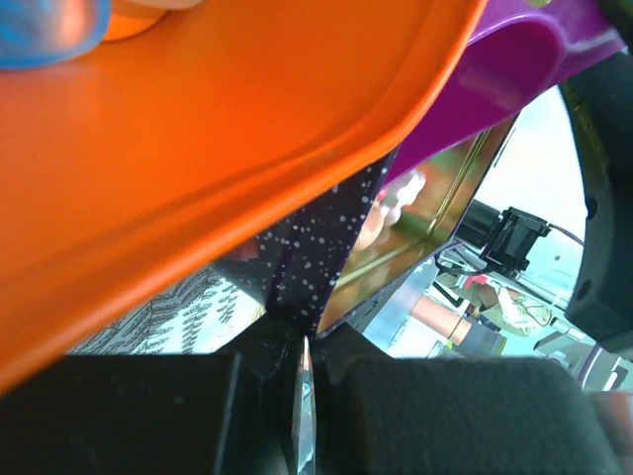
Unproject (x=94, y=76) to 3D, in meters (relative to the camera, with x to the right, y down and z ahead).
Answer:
(-0.036, -0.027, 0.064)

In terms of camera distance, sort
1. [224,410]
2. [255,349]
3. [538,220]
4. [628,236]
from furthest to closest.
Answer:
[538,220] → [628,236] → [255,349] → [224,410]

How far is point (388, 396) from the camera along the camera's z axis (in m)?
0.031

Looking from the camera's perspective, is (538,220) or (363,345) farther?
(538,220)

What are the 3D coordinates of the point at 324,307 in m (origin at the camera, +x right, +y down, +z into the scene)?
(0.004, 0.016, 0.094)

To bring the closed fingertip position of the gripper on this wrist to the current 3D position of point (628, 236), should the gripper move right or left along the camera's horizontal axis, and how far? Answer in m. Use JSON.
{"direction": "right", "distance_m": 0.102}

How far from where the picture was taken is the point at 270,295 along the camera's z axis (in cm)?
10.1

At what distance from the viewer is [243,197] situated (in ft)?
0.169

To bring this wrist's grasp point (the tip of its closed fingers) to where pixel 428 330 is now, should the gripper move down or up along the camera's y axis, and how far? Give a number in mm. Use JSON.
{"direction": "down", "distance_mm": 200}

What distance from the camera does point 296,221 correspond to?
3.44 inches

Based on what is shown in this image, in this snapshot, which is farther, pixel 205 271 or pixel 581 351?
pixel 581 351

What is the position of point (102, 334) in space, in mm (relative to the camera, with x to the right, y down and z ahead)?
(-59, 27, 110)

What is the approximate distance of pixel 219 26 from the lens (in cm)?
7.1

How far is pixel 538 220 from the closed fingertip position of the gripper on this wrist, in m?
0.456

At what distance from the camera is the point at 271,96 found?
0.063 meters

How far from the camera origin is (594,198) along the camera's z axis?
0.134 meters

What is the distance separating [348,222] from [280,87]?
0.031m

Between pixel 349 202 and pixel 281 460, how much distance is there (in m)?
0.050

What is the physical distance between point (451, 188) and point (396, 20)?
17.3 centimetres

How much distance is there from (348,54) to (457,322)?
0.950 meters

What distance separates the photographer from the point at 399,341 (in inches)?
37.50

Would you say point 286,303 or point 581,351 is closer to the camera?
point 286,303

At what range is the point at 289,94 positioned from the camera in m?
0.062

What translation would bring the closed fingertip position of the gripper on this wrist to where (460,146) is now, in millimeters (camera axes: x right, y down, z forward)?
(85, -70, 62)

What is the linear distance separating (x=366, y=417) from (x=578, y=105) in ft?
0.520

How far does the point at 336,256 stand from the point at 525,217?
0.504 m

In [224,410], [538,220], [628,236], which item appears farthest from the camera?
[538,220]
